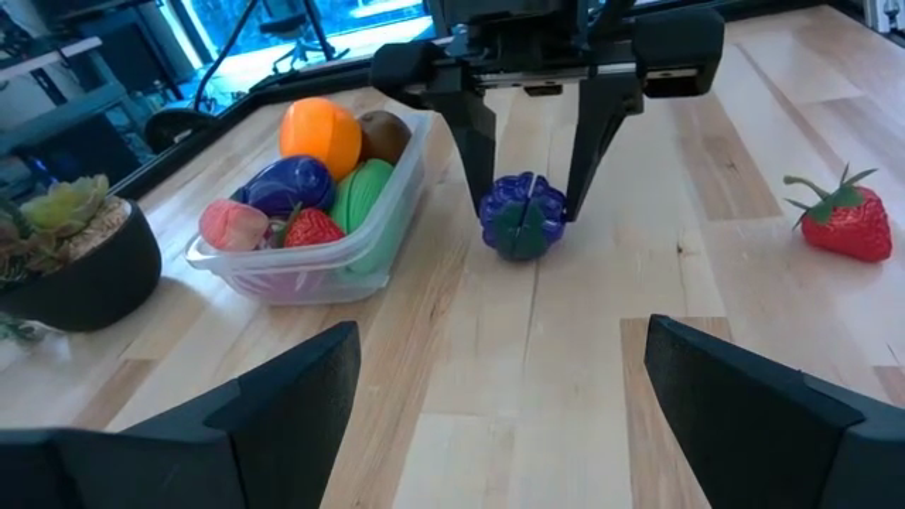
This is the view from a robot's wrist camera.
To get the small red strawberry at <843, 224> farther from the gripper, should someone slide it right or left in the camera image? right
Interpolating halfway from the orange ball toward the small red strawberry at <843, 224>, is the new point to the right or left of where you started? right
